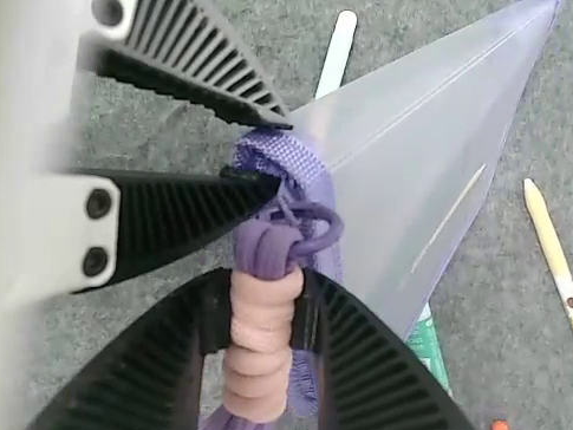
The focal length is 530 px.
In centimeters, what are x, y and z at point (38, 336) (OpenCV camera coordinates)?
(-11.8, 5.8, 26.0)

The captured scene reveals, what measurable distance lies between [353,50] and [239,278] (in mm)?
225

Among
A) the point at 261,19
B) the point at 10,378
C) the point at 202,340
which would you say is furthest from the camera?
the point at 261,19

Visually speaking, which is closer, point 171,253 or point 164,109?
point 171,253

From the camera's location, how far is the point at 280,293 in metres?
0.12

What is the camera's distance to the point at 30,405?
0.850ft

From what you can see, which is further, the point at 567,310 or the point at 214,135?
the point at 567,310

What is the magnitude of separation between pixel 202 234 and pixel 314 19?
0.21 meters

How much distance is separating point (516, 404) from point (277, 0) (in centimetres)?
28.8

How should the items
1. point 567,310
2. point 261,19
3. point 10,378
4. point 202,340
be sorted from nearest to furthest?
point 202,340 < point 10,378 < point 261,19 < point 567,310

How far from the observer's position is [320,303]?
11.7 centimetres

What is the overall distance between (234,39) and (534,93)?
28.1 centimetres

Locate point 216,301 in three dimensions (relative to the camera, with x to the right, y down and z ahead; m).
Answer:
(-0.015, 0.019, 0.117)

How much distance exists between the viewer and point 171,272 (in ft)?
0.91

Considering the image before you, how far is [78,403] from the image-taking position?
83 mm

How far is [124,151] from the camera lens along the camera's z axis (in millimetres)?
271

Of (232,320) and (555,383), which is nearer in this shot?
(232,320)

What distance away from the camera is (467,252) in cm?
33.0

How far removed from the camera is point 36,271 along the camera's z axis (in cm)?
9.6

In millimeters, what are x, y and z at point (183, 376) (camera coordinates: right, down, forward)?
(-18, 29, 96)

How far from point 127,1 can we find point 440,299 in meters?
0.27

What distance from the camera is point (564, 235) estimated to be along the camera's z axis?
1.156ft
